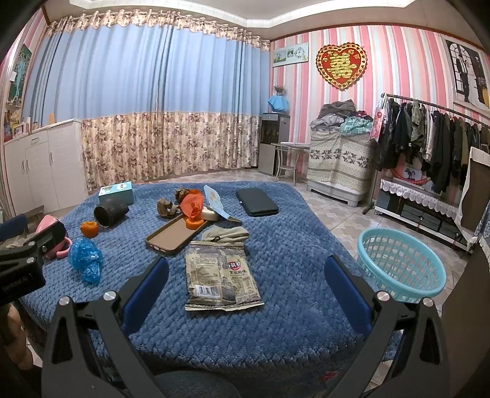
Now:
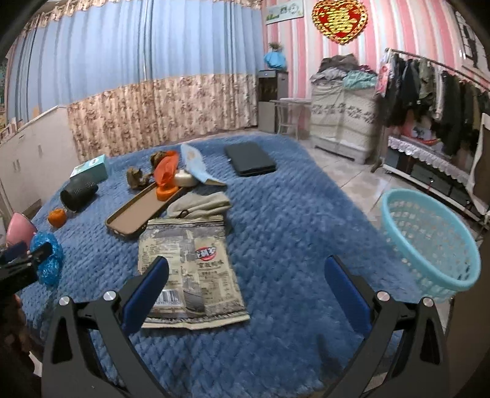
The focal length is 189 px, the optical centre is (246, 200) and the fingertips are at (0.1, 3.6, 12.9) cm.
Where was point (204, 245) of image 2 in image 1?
[232, 260]
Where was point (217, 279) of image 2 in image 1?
[242, 281]
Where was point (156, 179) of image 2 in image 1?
[184, 211]
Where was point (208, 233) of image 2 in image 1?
[234, 253]
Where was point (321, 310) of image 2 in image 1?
[310, 304]
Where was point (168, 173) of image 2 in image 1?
[197, 208]
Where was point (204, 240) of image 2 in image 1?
[233, 257]
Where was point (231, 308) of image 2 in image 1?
[252, 298]
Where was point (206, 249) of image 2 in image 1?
[234, 263]
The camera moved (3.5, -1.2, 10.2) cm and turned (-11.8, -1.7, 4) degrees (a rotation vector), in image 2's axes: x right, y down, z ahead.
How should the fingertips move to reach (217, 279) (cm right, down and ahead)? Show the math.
In image 1: (242, 281)
Lens distortion: small
With the camera's turn undone = (242, 281) rotated by (11.8, 1.7, -4) degrees = (252, 238)
Shift in y = 238 − 279 = -41 px
Pixels from centre = 238 − 200 = 38 px
Depth = (focal length × move down − pixels from centre × move ahead) / shift = (189 × (-1.2) − 38 × 10.2) / (-41) = (-226.8 − 387.6) / (-41) = -614.4 / (-41) = 15.0 cm
Right of the camera ≈ -2.4 cm
Down from the camera ≈ 6.7 cm
Offset = (right, down, depth) − fingertips = (-2.4, 6.7, 15.0) − (0.1, 3.6, 12.9) = (-2.5, 3.1, 2.1) cm
Is that point where the fingertips would close? no
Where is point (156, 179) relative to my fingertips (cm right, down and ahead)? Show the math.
In image 1: (184, 211)
Lens distortion: too large to triangulate
Estimated depth ≈ 32.2 cm
Right of the camera ≈ -16.6 cm
Down from the camera ≈ -3.9 cm
Offset = (right, down, depth) − fingertips = (-16.6, -3.9, 32.2) − (0.1, 3.6, 12.9) = (-16.7, -7.5, 19.3) cm
Is that point where the fingertips would close? no
